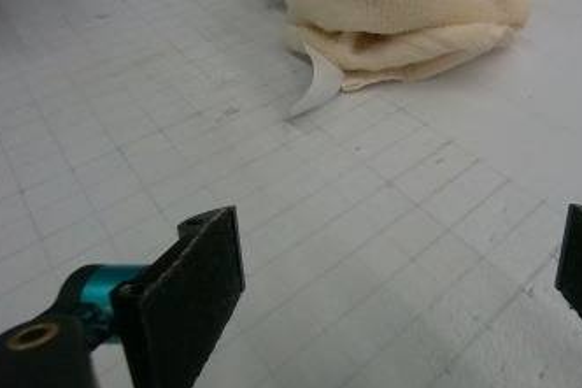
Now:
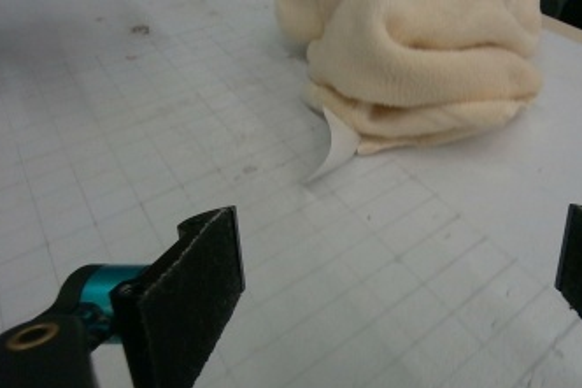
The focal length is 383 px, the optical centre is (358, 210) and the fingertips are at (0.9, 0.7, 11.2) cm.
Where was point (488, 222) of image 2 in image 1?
[480, 145]
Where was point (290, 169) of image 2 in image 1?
[273, 108]
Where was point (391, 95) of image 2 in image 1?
[373, 19]
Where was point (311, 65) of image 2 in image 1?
[290, 9]
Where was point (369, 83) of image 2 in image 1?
[349, 7]
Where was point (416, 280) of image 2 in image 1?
[410, 201]
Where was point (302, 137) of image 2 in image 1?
[284, 80]
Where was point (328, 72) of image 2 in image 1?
[308, 7]
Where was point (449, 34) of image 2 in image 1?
out of view
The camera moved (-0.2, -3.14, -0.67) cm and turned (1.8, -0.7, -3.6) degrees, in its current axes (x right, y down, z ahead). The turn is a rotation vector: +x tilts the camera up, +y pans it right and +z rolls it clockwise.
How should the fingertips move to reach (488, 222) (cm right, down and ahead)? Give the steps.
Same point in image 1: (480, 145)
Lens distortion: small
Without the rotation = (480, 145) rotated by (-1.8, 0.7, 3.6) degrees = (488, 165)
Parallax in y = 165 - 222 = -57 px
Pixels from centre = 165 - 210 = -45 px
Depth = (focal length * move down - pixels from centre * move ahead) / parallax = (383 * (-3.14) - (-45) * (-0.67)) / (-57) = (-1202.62 - 30.15) / (-57) = -1232.77 / (-57) = 21.6 cm
Right of the camera = (x - centre x) * depth / focal length = (488 - 358) * 21.6 / 383 = 7.3 cm
Down from the camera = (y - centre y) * depth / focal length = (222 - 210) * 21.6 / 383 = 0.7 cm
From the fingertips = (right, down, depth) - fingertips = (7.3, 0.7, 21.6) - (0.9, 0.7, 11.2) = (6.4, 0.0, 10.4) cm
Between the fingers? no
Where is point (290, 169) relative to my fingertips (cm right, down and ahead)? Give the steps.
Same point in image 1: (273, 108)
Lens distortion: small
Without the rotation = (273, 108) rotated by (-1.8, 0.7, 3.6) degrees = (285, 116)
Parallax in y = 116 - 169 = -53 px
Pixels from centre = 116 - 210 = -94 px
Depth = (focal length * move down - pixels from centre * move ahead) / parallax = (383 * (-3.14) - (-94) * (-0.67)) / (-53) = (-1202.62 - 62.98) / (-53) = -1265.6 / (-53) = 23.9 cm
Right of the camera = (x - centre x) * depth / focal length = (290 - 358) * 23.9 / 383 = -4.2 cm
Down from the camera = (y - centre y) * depth / focal length = (169 - 210) * 23.9 / 383 = -2.6 cm
From the fingertips = (right, down, depth) - fingertips = (-4.2, -2.6, 23.9) - (0.9, 0.7, 11.2) = (-5.1, -3.3, 12.7) cm
Between the fingers? no
